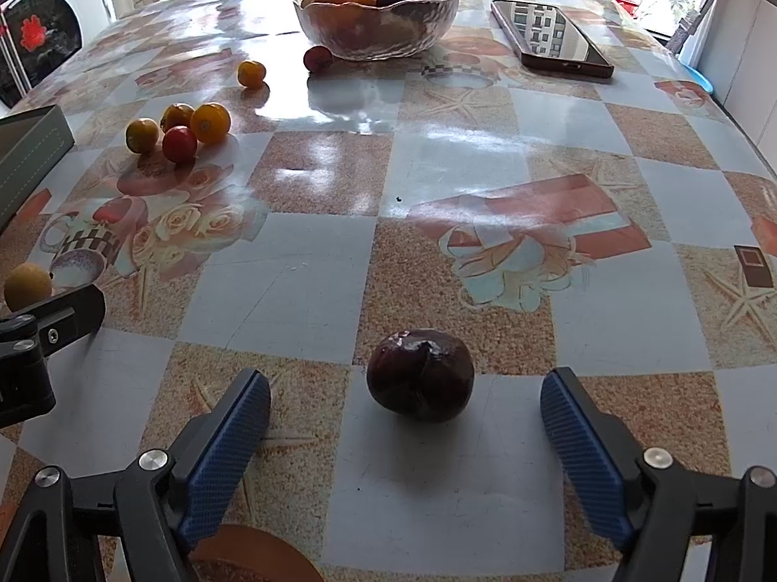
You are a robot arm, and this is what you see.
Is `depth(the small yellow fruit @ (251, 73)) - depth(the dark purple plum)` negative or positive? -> positive
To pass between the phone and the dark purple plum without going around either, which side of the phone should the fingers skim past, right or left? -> left
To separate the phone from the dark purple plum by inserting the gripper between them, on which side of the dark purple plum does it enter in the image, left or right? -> right
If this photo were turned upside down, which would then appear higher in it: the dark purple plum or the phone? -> the dark purple plum
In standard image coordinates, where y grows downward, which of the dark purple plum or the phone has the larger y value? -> the dark purple plum
